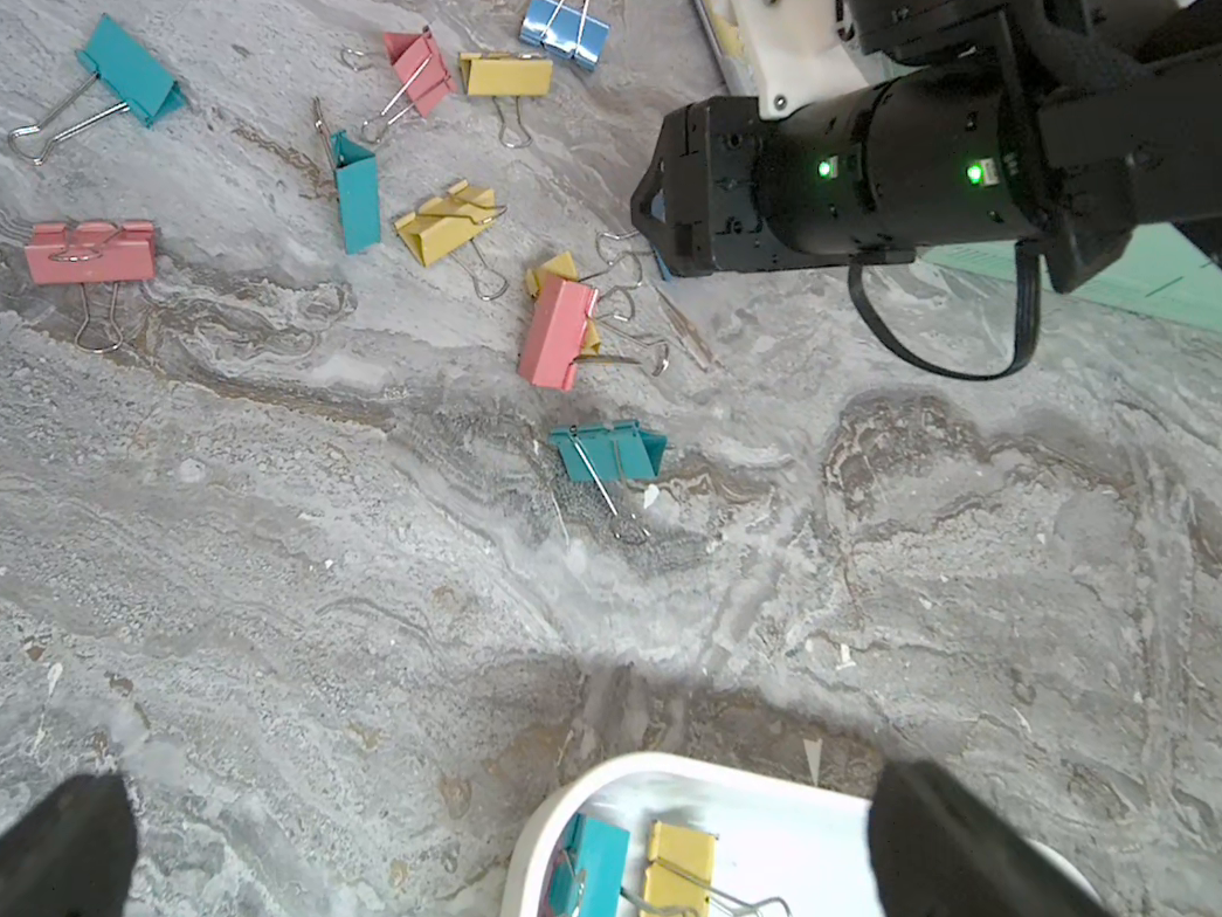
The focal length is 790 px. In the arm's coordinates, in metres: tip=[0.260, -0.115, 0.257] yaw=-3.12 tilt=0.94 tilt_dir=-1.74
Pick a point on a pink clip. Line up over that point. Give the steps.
Pink clip: at (95, 253)
Where the gripper would land: (342, 769)
Offset right in the image: about -0.124 m
Offset up in the image: about 0.190 m
Image right, in the arm's axes = (cos(yaw), sin(yaw)) = (cos(-3.12), sin(-3.12)) = (-1.000, -0.022)
Image up, in the arm's axes = (-sin(yaw), cos(yaw)) = (0.022, -1.000)
Move = offset right * image right + offset up * image up = -0.124 * (-1.000, -0.022) + 0.190 * (0.022, -1.000) = (0.128, -0.187) m
Goal = tip + move = (0.260, -0.115) + (0.128, -0.187) = (0.388, -0.302) m
Length of the move = sqrt(0.128^2 + (-0.187)^2) = 0.227 m
Lined up before moving (within 0.02 m)? 0.227 >= 0.02, so no
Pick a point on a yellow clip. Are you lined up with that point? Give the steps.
Yellow clip: at (454, 219)
Where the gripper would land: (342, 769)
Offset right in the image: about 0.035 m
Offset up in the image: about 0.236 m
Image right, in the arm's axes = (cos(yaw), sin(yaw)) = (cos(-3.12), sin(-3.12)) = (-1.000, -0.022)
Image up, in the arm's axes = (-sin(yaw), cos(yaw)) = (0.022, -1.000)
Move = offset right * image right + offset up * image up = 0.035 * (-1.000, -0.022) + 0.236 * (0.022, -1.000) = (-0.030, -0.237) m
Goal = tip + move = (0.260, -0.115) + (-0.030, -0.237) = (0.230, -0.352) m
Length of the move = sqrt((-0.030)^2 + (-0.237)^2) = 0.239 m
Lined up (within 0.02 m)? 0.239 >= 0.02, so no
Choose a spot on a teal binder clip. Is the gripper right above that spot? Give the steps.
Teal binder clip: at (118, 62)
Where the gripper would land: (342, 769)
Offset right in the image: about -0.138 m
Offset up in the image: about 0.299 m
Image right, in the arm's axes = (cos(yaw), sin(yaw)) = (cos(-3.12), sin(-3.12)) = (-1.000, -0.022)
Image up, in the arm's axes = (-sin(yaw), cos(yaw)) = (0.022, -1.000)
Move = offset right * image right + offset up * image up = -0.138 * (-1.000, -0.022) + 0.299 * (0.022, -1.000) = (0.145, -0.296) m
Goal = tip + move = (0.260, -0.115) + (0.145, -0.296) = (0.405, -0.411) m
Length of the move = sqrt(0.145^2 + (-0.296)^2) = 0.330 m
Lined up (within 0.02 m)? 0.330 >= 0.02, so no
